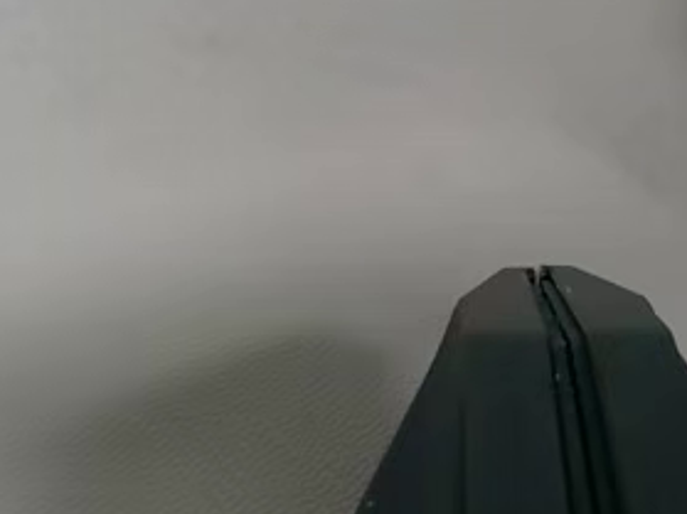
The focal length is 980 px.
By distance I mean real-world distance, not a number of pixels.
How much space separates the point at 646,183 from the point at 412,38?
4.4cm

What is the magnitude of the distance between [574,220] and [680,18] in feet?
0.172

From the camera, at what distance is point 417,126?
0.142 m

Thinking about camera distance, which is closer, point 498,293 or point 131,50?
point 498,293

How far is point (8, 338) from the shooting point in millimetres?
117

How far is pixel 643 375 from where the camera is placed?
2.69 inches

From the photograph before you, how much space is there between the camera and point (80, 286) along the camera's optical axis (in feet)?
0.399

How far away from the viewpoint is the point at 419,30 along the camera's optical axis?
0.155m

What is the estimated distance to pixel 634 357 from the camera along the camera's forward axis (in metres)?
0.070

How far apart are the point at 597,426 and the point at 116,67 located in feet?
0.336

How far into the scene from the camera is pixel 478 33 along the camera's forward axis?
15.6cm

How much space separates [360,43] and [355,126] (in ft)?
0.060

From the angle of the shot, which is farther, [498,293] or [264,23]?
[264,23]

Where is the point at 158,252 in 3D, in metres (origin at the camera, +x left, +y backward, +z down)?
(0.023, -0.125, -0.001)

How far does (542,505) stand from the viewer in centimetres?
6.1

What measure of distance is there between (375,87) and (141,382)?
0.058 m

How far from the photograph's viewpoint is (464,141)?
0.141 m

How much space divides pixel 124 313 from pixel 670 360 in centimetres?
7.0

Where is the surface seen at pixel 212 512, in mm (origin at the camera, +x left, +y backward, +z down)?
(13, -104, 27)

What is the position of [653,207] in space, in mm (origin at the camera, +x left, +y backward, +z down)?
(-45, -136, -7)
